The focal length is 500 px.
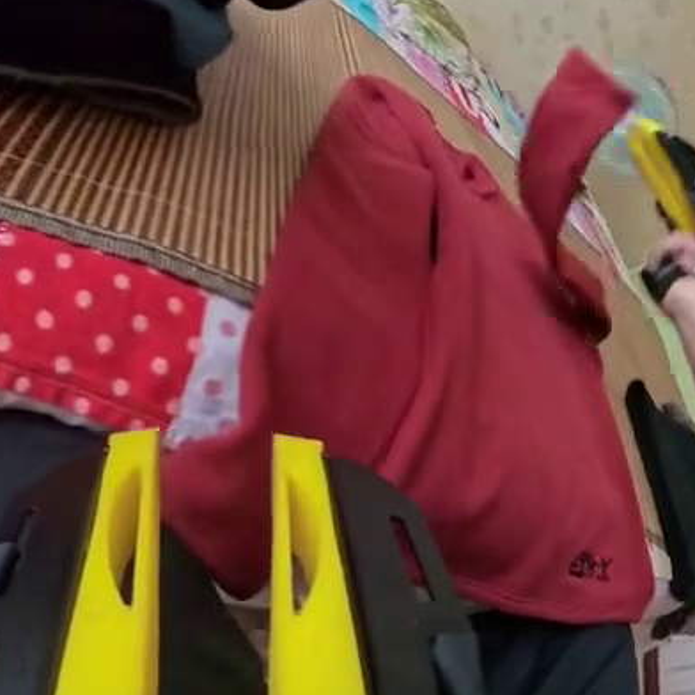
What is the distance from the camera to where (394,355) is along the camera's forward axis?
349mm

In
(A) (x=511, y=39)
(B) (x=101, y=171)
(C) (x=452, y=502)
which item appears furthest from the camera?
(A) (x=511, y=39)

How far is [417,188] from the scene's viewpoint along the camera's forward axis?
466mm

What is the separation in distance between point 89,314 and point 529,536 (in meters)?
0.40

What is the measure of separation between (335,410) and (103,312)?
5.76 inches

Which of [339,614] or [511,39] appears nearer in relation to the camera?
[339,614]

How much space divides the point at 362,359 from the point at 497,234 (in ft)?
1.21

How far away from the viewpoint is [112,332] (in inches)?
8.91

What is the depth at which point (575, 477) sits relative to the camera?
488 millimetres

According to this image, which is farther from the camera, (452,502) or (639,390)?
(639,390)

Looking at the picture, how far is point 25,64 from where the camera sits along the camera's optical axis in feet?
0.79

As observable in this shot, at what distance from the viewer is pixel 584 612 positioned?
468mm

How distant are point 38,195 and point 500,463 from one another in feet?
1.24

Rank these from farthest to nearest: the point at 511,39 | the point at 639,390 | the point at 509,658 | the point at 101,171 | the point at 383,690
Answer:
the point at 511,39
the point at 639,390
the point at 509,658
the point at 101,171
the point at 383,690

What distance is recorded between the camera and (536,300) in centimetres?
59.8

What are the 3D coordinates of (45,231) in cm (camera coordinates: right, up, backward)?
(-14.7, 6.5, -22.0)

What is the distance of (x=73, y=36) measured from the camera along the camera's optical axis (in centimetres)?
24.9

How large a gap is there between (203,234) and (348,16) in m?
0.80

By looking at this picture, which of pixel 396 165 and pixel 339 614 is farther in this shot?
pixel 396 165

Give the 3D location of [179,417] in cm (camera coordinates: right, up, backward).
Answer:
(-8.6, -3.5, -24.6)

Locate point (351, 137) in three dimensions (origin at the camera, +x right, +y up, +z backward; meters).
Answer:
(0.011, 0.202, -0.473)

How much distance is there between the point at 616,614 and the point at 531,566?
185 mm

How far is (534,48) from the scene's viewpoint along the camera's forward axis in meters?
1.47
